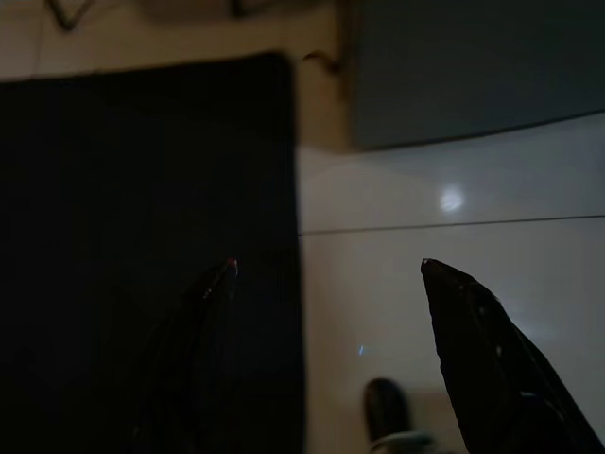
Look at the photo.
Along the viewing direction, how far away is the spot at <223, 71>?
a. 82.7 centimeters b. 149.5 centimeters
a.
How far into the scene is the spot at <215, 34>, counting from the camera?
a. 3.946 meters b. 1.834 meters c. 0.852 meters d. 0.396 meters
c.
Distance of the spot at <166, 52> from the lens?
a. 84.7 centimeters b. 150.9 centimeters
a.
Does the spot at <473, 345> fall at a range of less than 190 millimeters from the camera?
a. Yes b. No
a.
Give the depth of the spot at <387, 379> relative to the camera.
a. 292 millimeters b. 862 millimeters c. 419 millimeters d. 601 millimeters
d.
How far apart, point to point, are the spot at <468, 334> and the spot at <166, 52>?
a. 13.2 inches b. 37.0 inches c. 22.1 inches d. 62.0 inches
b.
